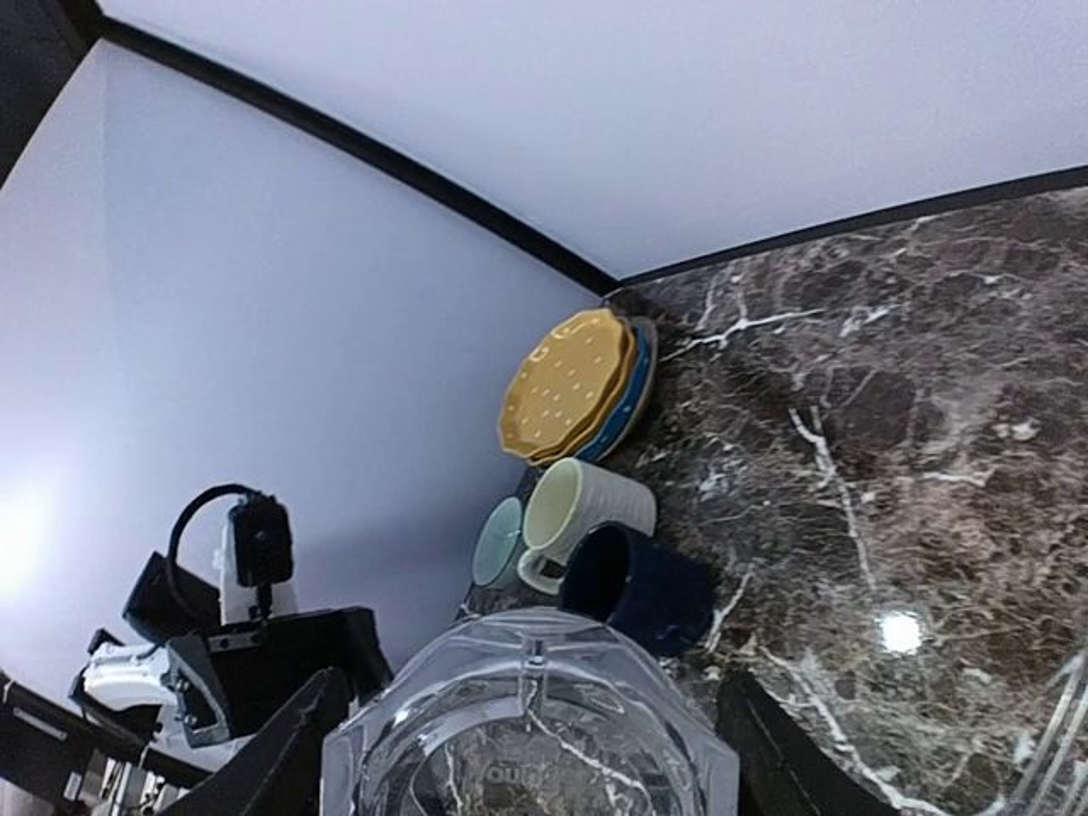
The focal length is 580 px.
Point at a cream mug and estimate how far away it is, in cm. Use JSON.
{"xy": [575, 497], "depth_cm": 48.0}
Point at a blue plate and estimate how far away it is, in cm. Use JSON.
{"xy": [621, 415], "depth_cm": 57.2}
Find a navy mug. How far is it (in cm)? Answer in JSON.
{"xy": [648, 578], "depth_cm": 37.1}
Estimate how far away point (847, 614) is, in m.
0.294
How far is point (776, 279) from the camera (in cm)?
50.1
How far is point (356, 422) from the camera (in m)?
0.800
